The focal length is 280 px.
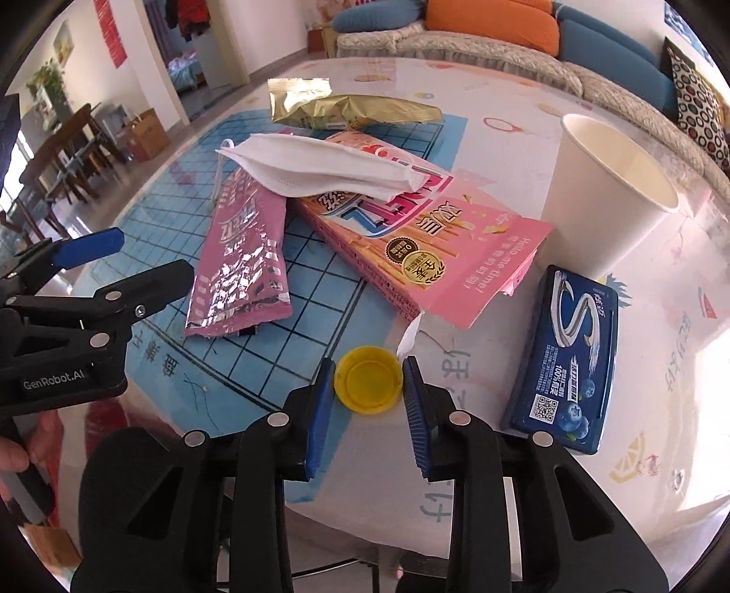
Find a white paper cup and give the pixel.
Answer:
(602,196)

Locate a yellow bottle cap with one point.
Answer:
[368, 386]

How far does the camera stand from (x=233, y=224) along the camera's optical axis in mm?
174

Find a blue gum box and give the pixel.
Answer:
(566,361)

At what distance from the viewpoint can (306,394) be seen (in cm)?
9.0

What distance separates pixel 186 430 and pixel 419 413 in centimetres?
13.0

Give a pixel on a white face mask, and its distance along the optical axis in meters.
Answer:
(329,169), 0.148 meters

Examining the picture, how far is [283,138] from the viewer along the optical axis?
0.168 m

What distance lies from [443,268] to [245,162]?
14.2 centimetres

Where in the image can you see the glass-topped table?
(479, 365)

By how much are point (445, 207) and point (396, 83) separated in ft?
1.050

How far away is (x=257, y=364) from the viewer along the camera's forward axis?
0.449 ft

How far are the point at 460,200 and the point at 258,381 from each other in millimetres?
146

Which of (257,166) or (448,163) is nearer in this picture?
(257,166)

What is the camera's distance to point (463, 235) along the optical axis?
0.133 m

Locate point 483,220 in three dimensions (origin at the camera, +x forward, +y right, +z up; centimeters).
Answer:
(13.6, 6.1, 4.1)

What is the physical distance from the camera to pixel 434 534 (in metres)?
0.089

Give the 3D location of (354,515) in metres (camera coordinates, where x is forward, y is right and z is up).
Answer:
(0.097, -0.006, -0.097)

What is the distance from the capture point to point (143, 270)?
0.184m

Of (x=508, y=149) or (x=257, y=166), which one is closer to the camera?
(x=257, y=166)

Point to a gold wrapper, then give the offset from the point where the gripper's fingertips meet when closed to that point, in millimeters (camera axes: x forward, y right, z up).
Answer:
(338, 110), offset (58, -25, 187)

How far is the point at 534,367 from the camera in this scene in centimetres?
10.3

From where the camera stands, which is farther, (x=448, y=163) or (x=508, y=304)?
(x=448, y=163)
